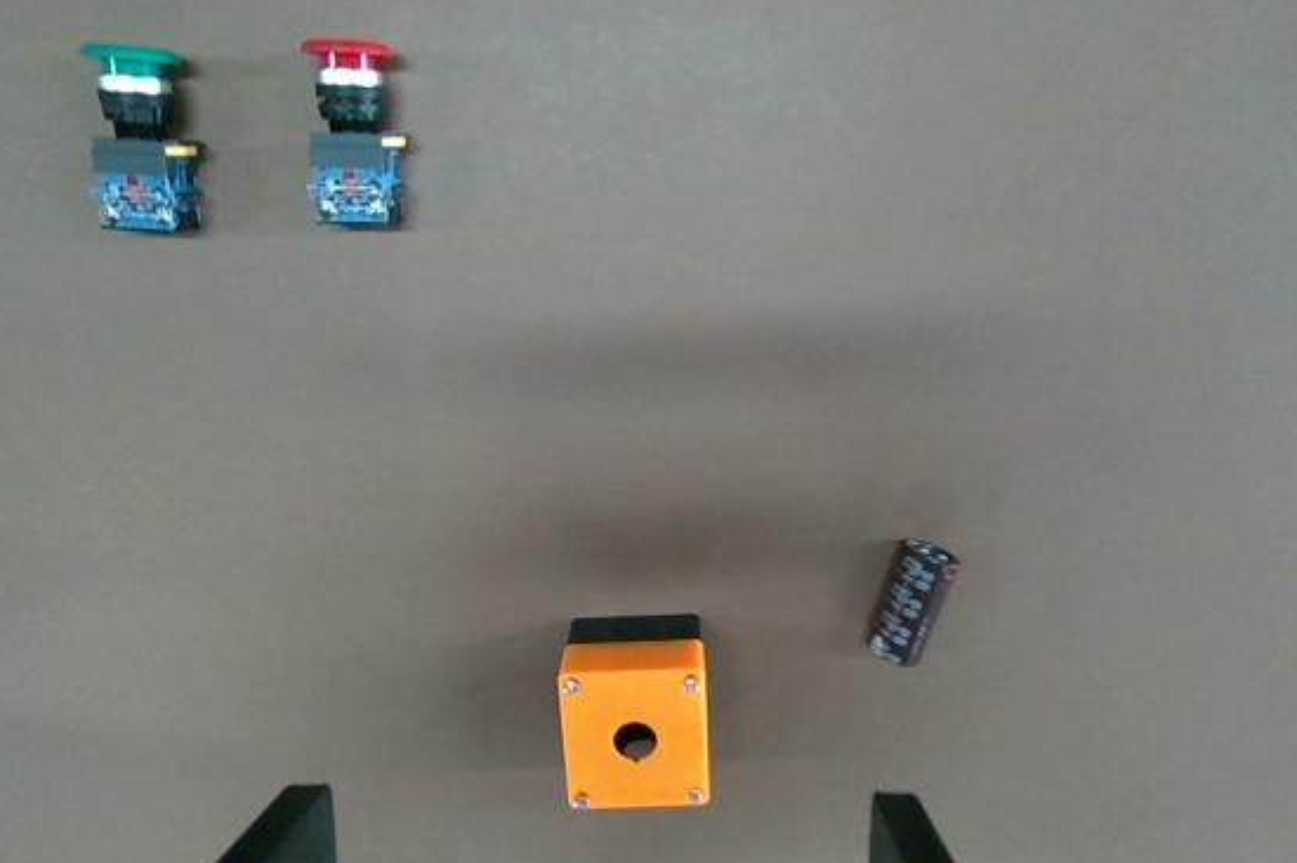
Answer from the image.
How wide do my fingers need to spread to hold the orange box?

3 in

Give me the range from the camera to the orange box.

18 in

